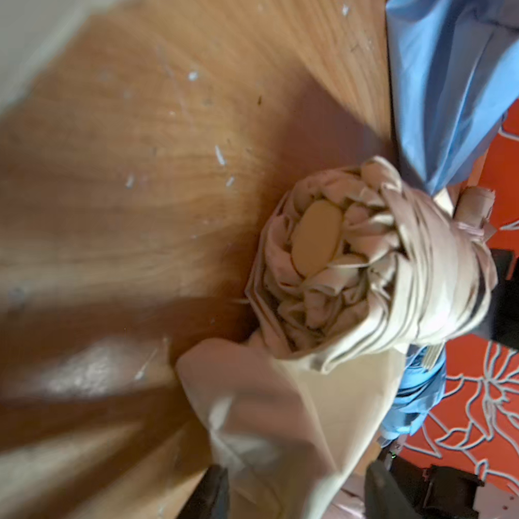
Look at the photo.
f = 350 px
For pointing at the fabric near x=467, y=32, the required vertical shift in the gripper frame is up.
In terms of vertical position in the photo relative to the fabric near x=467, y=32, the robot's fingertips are further down.
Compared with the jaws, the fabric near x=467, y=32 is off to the right.
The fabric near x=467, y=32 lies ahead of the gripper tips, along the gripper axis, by 10 centimetres.
